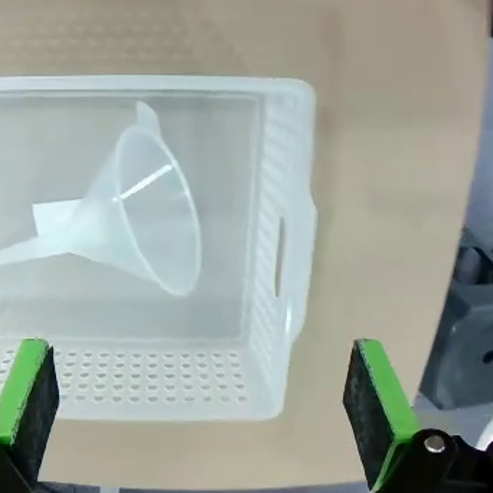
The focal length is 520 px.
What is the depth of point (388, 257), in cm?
37.6
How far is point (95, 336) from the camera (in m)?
0.383
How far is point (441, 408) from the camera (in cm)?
100.0
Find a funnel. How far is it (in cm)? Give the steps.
Pixel: (133, 225)
Opposite edges: (84, 196), (181, 294)
Size in pixels = √((181 − 84)² + (294 − 196)²) = 138 px
Physical size ≈ 9.9 cm
Distance from the camera = focal length × physical size ÷ size in pixels = 520 × 9.9 ÷ 138 = 37.3 cm
